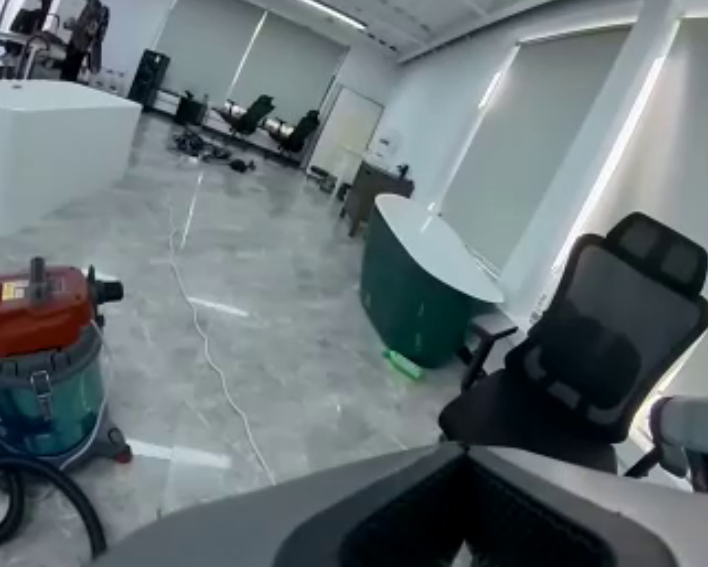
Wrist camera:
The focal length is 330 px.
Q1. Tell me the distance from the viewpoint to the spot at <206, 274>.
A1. Approximately 71 inches

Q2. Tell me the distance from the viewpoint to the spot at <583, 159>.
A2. Approximately 58 inches

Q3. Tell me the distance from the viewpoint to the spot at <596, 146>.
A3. Approximately 56 inches

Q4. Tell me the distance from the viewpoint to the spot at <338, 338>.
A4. Approximately 68 inches

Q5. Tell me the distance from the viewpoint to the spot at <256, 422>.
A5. Approximately 43 inches

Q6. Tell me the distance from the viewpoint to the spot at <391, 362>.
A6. Approximately 66 inches

